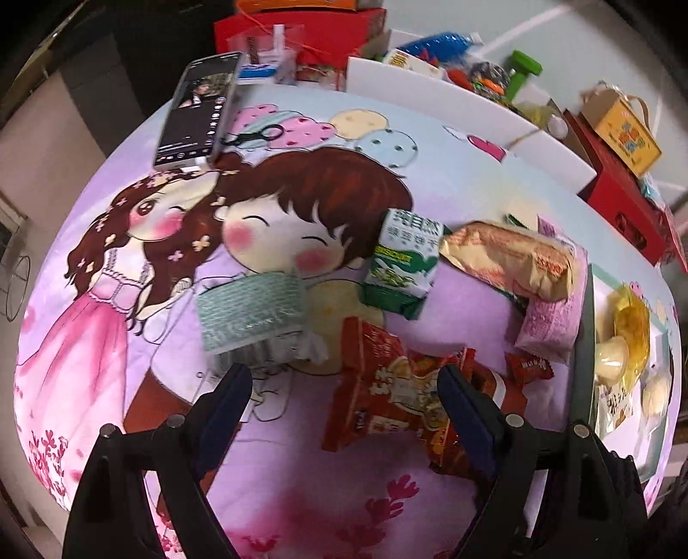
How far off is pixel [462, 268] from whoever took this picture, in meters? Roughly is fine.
0.17 meters.
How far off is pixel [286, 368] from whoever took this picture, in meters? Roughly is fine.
0.15 meters.
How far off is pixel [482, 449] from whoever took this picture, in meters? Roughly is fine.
0.06 meters.
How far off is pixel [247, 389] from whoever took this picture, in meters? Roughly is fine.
0.10 meters.
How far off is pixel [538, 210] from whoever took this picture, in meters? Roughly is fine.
0.22 meters.
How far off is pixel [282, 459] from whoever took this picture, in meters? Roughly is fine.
0.13 meters.
